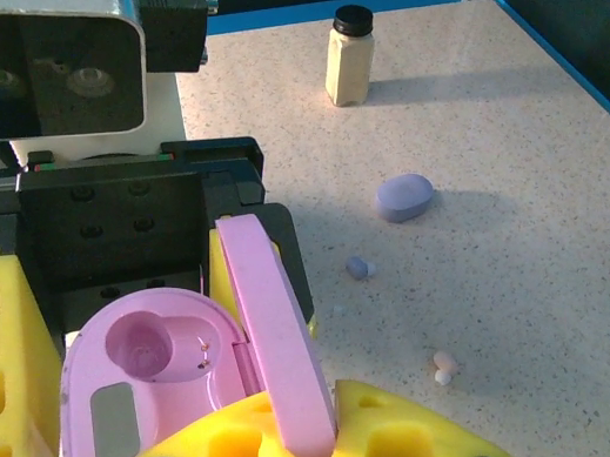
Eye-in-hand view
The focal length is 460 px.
How far away from the viewer does the pale earbud at pixel x=444, y=367 sit?
A) 4.5 inches
B) 14.2 inches
C) 9.7 inches
D) 6.6 inches
B
Depth to the tabletop at pixel x=548, y=186, please.
A) 2.4 inches
B) 19.5 inches
C) 4.9 inches
D) 9.7 inches
B
In three-dimensional space, how far apart are the spot at pixel x=243, y=227 and the pale earbud at pixel x=444, y=367?
A) 26.9 inches
B) 12.4 inches
B
Give the depth of the spot at pixel x=142, y=177 relative to the camera.
A) 5.6 inches
B) 3.3 inches
A
How far off is the purple earbud at pixel x=357, y=267 from whoever took this picture?
A) 40.7 inches
B) 16.3 inches
C) 25.8 inches
B
Next: the closed lilac case at pixel x=404, y=196 or the spot at pixel x=429, y=61, which is closer to the camera?
A) the spot at pixel x=429, y=61
B) the closed lilac case at pixel x=404, y=196
B
Distance from camera to the spot at pixel x=578, y=114: does it exceed 30 inches?
A) No
B) Yes
A
